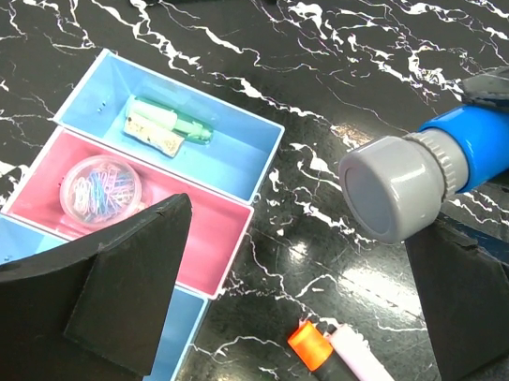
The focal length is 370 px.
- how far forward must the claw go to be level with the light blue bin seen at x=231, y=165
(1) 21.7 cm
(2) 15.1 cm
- 2
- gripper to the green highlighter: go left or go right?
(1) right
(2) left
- 2
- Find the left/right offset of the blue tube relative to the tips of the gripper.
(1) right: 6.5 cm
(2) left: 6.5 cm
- 1
